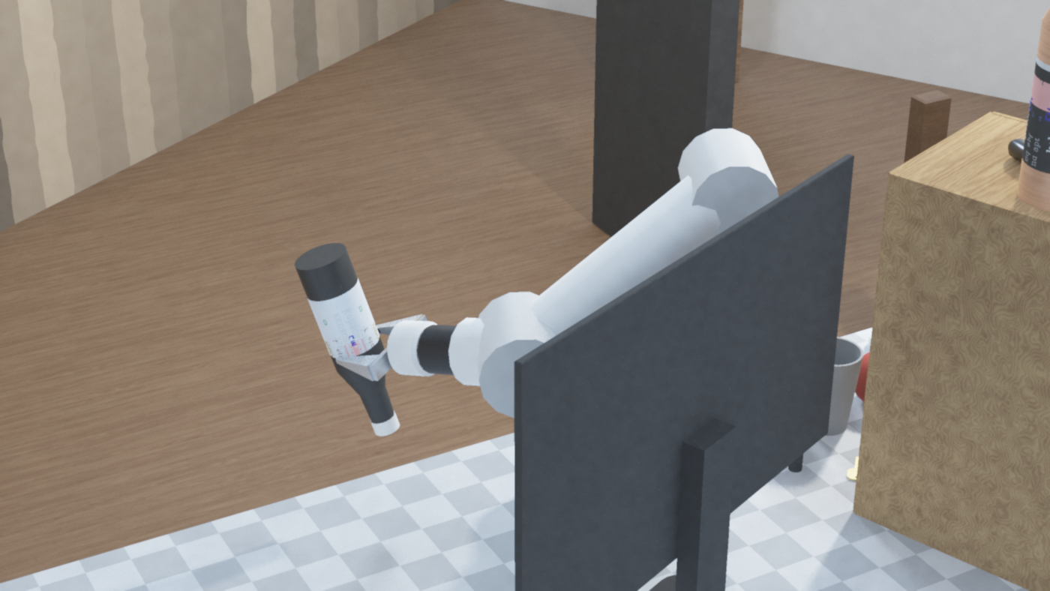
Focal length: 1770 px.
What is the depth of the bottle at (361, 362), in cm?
208.5
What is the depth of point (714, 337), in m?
1.677
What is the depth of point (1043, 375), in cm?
182.6
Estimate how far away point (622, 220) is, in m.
4.343
